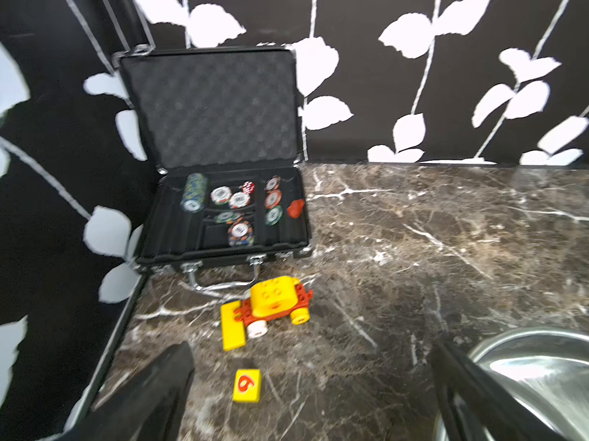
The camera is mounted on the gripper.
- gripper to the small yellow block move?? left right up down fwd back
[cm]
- Left: 8 cm; down: 22 cm; forward: 12 cm
